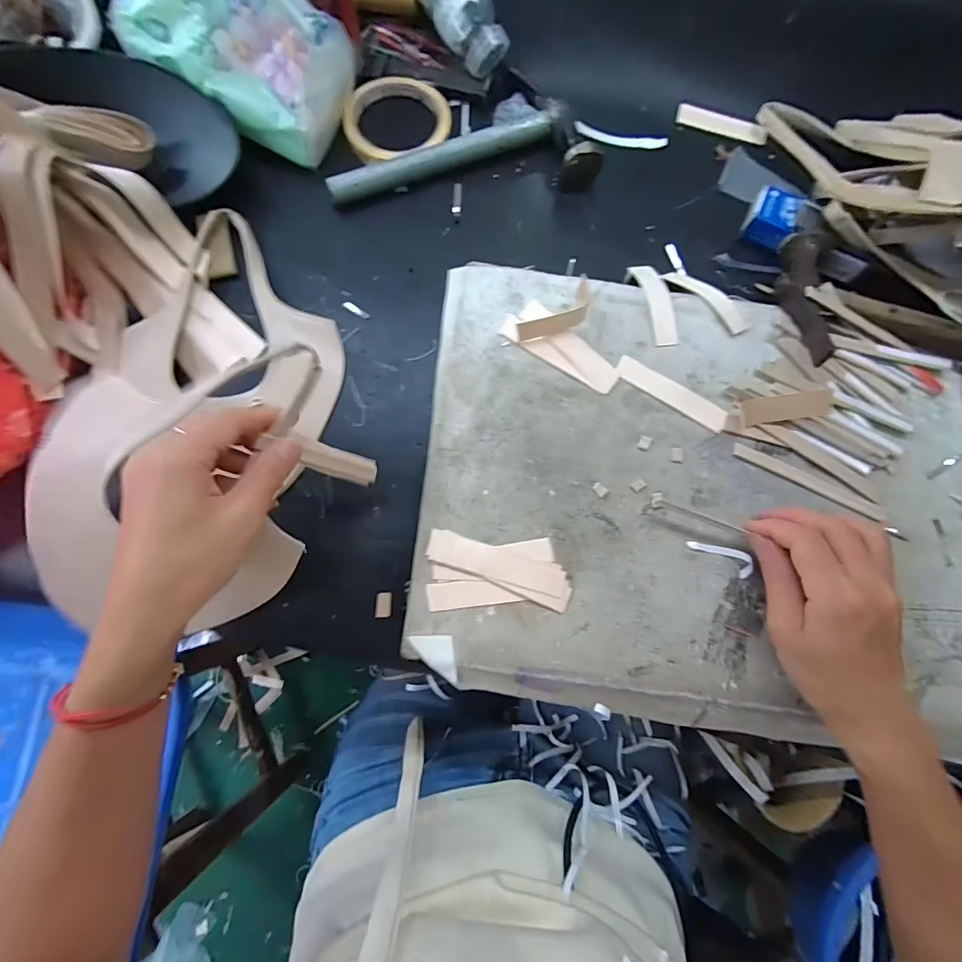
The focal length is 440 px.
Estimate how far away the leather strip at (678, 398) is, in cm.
32.7
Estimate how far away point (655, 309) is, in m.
0.34
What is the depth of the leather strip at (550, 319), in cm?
32.9
